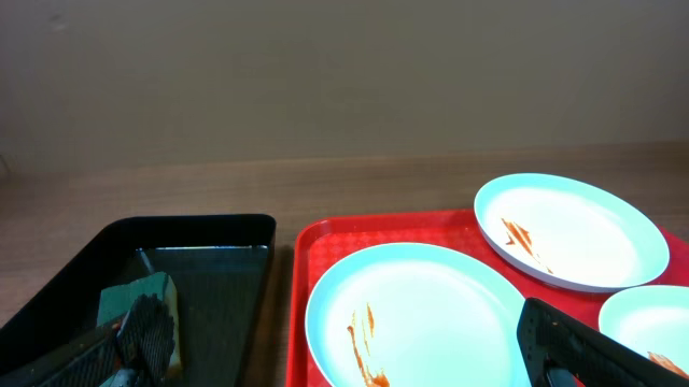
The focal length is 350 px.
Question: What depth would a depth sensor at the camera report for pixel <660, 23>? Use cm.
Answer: 55.6 centimetres

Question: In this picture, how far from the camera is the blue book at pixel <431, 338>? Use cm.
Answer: I can't see the blue book here.

